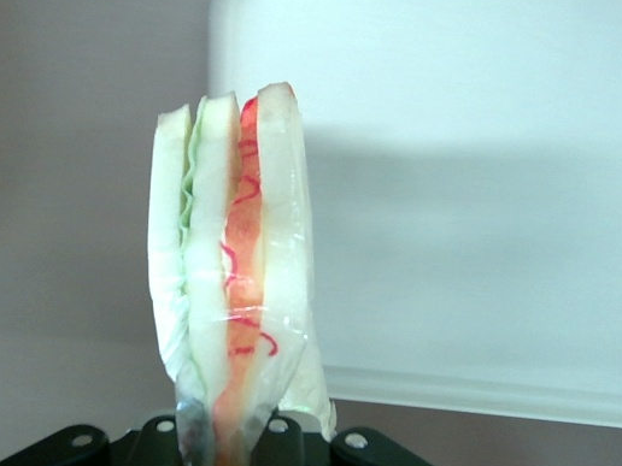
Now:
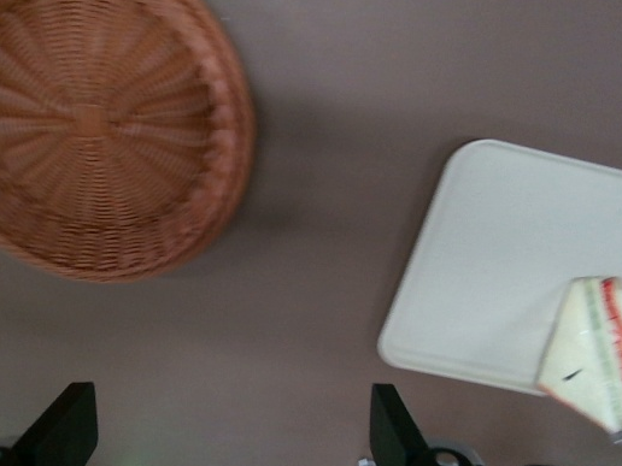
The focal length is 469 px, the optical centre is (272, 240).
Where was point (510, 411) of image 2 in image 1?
[479, 447]
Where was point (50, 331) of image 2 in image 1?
out of view
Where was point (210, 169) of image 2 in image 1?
out of view
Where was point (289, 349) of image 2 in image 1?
[104, 377]
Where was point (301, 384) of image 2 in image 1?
hidden
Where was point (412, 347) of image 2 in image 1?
hidden
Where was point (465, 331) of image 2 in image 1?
[361, 318]
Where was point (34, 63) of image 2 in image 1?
out of view
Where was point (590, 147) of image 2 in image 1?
out of view
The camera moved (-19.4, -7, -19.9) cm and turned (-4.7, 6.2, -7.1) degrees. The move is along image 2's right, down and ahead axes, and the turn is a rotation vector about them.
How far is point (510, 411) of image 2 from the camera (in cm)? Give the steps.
In image 1: (479, 447)
Lens distortion: small
Corrected for the turn = (479, 447) rotated by (4.7, -6.2, 7.1) degrees = (393, 415)
Shift in x = 393 − 510 = -117 px
Pixels from centre = 393 − 272 = 121 px
Depth = (focal length × move right − pixels from centre × move ahead) / shift = (469 × (-19.4) − 121 × (-19.9)) / (-117) = (-9098.6 − (-2407.9)) / (-117) = -6690.7 / (-117) = 57.2 cm
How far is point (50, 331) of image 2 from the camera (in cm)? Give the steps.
In image 1: out of view, so can't triangulate
Estimated depth ≈ 54.6 cm
